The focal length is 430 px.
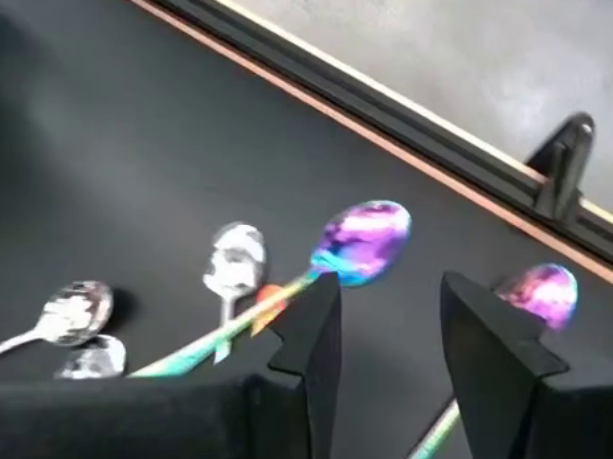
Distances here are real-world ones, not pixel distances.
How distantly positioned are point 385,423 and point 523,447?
20.6 centimetres

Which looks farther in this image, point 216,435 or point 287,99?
point 287,99

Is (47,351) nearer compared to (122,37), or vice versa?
(47,351)

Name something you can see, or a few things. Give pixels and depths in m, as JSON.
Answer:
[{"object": "teal handle", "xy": [196, 352], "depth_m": 0.262}]

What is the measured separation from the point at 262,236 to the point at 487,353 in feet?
0.726

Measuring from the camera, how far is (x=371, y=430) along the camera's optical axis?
9.87 inches

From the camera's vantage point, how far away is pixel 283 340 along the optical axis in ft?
0.232

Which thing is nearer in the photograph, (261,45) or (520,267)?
(520,267)

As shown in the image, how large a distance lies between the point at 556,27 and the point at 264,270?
143.9 centimetres

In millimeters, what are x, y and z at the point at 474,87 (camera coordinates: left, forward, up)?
(-499, 1226, 419)

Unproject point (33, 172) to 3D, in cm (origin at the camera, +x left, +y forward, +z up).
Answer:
(18.7, 31.2, 3.9)

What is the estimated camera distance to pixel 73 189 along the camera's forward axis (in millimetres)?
307

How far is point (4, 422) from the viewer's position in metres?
0.038

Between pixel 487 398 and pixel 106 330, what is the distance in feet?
0.850

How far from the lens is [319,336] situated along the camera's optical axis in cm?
7.1

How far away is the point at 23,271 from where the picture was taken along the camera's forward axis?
0.293 metres

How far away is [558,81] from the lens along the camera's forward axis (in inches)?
47.89

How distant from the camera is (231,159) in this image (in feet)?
0.999
